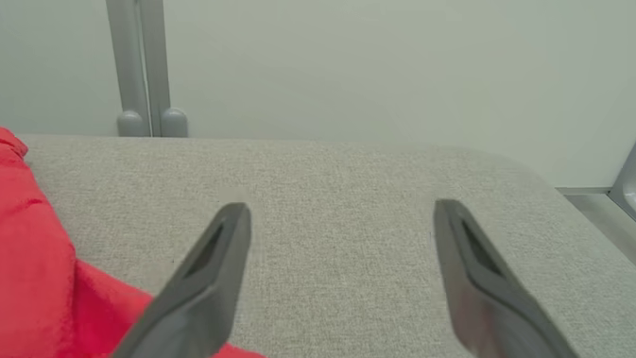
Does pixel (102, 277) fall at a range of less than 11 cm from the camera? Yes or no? No
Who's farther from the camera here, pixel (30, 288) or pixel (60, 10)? Pixel (60, 10)
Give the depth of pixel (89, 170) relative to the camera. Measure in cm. 35.5 cm
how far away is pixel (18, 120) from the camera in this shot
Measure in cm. 66.9 cm
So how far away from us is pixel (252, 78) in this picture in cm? 70.1 cm
